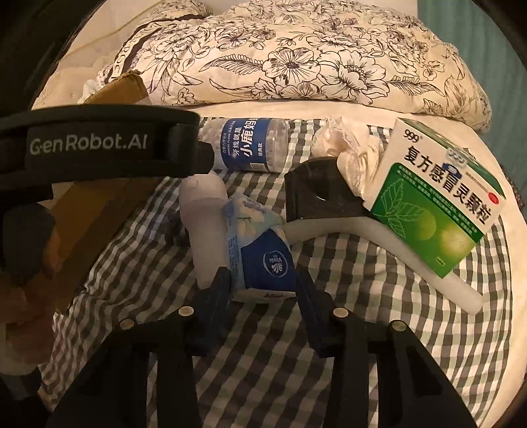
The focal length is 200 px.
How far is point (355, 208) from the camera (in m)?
0.152
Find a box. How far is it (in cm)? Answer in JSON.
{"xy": [430, 192], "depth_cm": 9.5}
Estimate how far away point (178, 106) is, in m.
0.406
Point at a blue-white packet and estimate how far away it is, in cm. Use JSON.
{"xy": [262, 268], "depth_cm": 11.4}
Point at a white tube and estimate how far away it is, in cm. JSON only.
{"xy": [365, 230], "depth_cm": 15.5}
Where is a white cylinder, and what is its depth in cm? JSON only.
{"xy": [204, 198], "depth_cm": 15.1}
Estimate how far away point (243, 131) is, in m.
0.191
